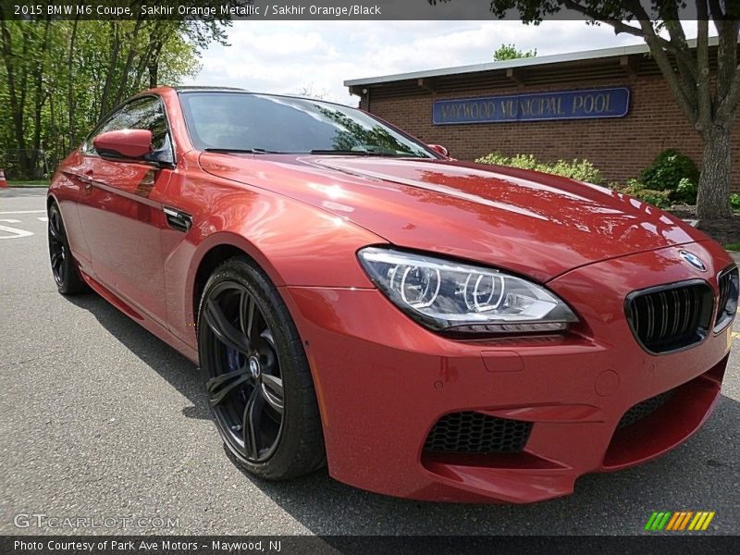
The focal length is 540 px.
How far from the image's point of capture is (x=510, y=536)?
1.60m

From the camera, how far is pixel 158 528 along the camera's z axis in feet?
5.30

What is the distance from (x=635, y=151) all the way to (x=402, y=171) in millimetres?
11409

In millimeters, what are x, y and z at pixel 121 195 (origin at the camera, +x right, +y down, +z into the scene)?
(-1252, -413, 2730)

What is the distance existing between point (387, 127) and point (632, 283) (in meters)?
2.22

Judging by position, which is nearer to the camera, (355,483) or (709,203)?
(355,483)

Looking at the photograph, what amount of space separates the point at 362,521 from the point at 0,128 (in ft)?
91.7

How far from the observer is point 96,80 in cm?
2827

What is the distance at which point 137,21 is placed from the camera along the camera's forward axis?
21.4 meters

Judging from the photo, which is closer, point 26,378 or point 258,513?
point 258,513

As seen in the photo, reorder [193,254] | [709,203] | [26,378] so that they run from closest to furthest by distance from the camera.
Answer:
1. [193,254]
2. [26,378]
3. [709,203]

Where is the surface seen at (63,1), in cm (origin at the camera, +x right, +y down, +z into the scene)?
(-1154, -1039, 2039)

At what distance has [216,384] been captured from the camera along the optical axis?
6.62 feet

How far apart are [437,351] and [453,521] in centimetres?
67

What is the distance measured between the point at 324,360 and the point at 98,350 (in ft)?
6.96

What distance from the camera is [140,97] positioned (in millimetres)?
3318

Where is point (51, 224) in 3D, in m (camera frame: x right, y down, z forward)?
(-2.49, -0.42, 4.23)

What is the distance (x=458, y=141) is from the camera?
49.2 ft

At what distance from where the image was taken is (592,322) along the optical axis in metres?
1.39

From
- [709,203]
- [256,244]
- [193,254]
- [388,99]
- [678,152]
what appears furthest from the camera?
[388,99]

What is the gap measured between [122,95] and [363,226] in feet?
90.7

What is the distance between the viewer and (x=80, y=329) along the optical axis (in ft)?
11.2

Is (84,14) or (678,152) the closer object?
(678,152)
